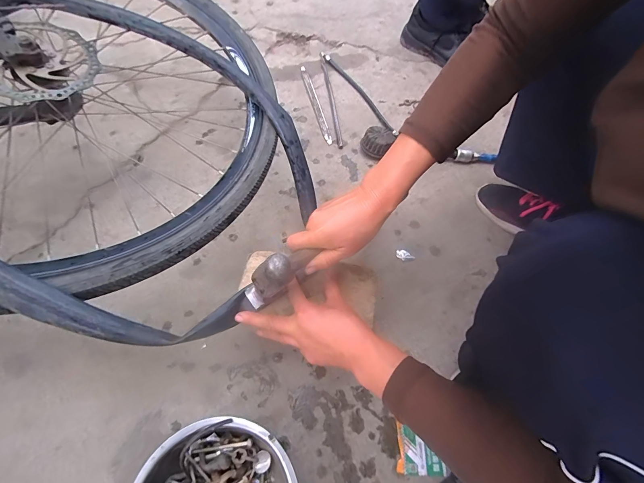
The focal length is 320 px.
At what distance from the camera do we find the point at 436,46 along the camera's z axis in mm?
865

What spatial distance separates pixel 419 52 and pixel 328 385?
0.909 metres

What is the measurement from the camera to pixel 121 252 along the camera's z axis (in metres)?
0.403

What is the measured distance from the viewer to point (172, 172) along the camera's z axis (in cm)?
66.3

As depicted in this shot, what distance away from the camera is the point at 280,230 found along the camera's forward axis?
2.034 ft

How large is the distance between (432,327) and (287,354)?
0.244 m

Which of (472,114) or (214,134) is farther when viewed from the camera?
(214,134)

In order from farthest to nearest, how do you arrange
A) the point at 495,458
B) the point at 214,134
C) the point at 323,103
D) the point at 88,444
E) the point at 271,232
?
the point at 323,103 > the point at 214,134 > the point at 271,232 > the point at 88,444 > the point at 495,458

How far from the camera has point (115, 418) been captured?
451mm

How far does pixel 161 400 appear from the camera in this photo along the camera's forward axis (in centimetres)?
46.8

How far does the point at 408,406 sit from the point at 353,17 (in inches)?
42.72

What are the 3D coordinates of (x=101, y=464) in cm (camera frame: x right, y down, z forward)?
(-29.1, 29.4, 42.6)

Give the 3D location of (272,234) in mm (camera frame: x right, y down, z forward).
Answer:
(-95, -13, 614)

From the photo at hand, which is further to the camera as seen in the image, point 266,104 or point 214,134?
point 214,134

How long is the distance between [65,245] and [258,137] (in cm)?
40.4

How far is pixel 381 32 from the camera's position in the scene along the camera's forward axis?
0.965 meters

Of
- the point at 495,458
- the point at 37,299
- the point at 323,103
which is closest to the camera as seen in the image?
the point at 495,458

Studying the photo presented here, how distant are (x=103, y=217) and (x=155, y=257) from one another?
296 mm

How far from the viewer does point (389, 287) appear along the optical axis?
570 mm

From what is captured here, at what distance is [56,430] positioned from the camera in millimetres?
437

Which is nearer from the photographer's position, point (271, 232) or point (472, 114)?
point (472, 114)

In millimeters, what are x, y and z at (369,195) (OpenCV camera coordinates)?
(57, -54, 384)

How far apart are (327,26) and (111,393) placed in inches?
41.19
